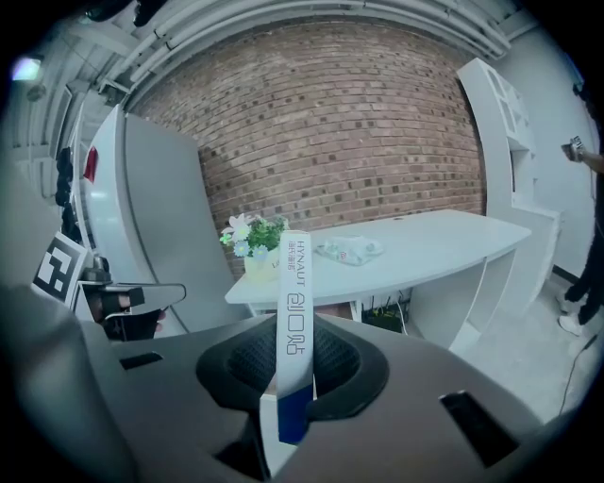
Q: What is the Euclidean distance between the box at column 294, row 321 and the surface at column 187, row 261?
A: 712 mm
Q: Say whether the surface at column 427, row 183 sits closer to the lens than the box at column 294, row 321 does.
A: No
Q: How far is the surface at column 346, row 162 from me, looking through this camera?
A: 725 mm
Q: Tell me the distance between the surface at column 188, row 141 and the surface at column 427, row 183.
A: 1478 mm
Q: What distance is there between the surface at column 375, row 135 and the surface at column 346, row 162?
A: 251 mm
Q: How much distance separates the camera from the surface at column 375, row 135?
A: 660 mm
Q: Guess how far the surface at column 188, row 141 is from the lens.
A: 591 mm
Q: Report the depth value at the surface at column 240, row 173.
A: 775 mm
